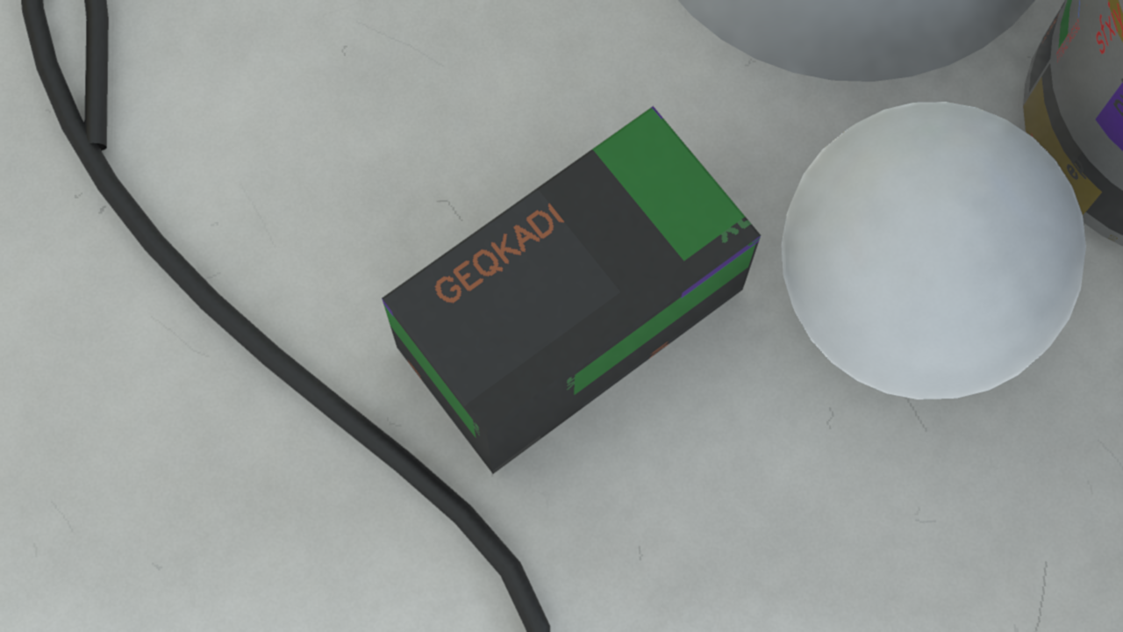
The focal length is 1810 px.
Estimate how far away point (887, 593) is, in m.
0.42
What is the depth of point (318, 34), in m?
0.46
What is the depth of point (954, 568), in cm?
42.1
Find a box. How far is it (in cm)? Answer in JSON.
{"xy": [572, 288], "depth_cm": 39.6}
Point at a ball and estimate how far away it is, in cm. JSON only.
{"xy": [933, 250], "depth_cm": 37.5}
